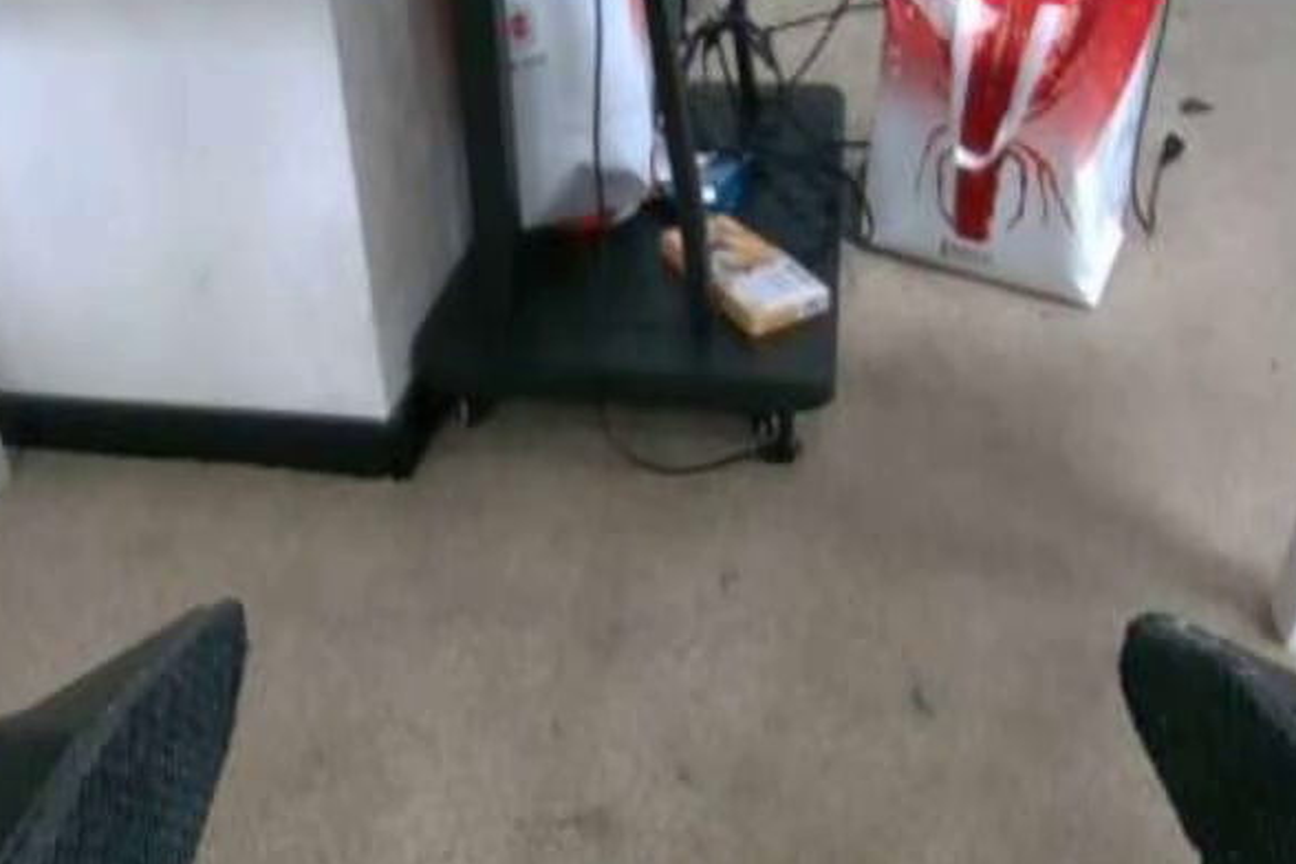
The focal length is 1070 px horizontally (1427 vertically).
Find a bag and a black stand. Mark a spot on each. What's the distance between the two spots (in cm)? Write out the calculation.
Bag: pixel (1021, 5), depth ≈ 110.2 cm
Black stand: pixel (552, 314), depth ≈ 107.6 cm
Gap in the image plane ≈ 54.7 cm
Depth gap = 110.2 - 107.6 = 2.6 cm
Straight-line distance = √(gap in the image plane² + depth gap²) = √(54.7² + 2.6²) = 54.8 cm
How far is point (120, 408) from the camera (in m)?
1.065
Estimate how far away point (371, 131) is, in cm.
92.6
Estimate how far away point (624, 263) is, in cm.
114.4
